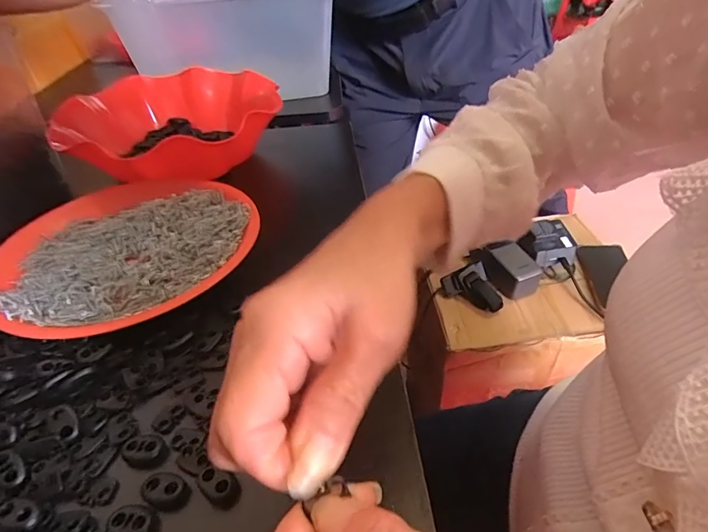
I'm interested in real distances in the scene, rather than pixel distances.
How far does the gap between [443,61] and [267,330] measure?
2.129 ft

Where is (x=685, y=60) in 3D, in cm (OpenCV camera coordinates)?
(17.4, -10.8, 21.5)

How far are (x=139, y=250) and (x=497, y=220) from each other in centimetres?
29.1

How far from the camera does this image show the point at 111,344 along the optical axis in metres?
0.290

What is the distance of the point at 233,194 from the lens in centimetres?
40.6

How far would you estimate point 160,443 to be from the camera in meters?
0.246

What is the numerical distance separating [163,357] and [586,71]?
32.6 centimetres

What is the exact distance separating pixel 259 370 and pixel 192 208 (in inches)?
11.13

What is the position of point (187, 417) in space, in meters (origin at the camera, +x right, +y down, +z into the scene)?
(-0.095, 0.088, 0.260)

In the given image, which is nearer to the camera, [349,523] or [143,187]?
[349,523]

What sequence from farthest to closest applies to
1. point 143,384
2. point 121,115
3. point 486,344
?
point 486,344 → point 121,115 → point 143,384

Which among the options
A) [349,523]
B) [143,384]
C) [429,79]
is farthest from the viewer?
[429,79]

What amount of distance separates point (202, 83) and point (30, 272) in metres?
0.322

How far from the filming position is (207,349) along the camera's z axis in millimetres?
294

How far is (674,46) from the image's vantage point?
0.217 meters

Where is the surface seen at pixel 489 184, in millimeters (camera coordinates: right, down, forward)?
(87, -52, 271)

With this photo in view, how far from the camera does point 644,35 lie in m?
0.233

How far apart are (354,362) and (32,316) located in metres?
0.255

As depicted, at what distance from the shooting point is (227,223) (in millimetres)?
374

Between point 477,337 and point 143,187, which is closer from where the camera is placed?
point 143,187

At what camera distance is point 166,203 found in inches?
16.21

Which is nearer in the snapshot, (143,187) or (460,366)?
(143,187)

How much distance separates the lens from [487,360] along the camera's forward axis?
62.9cm
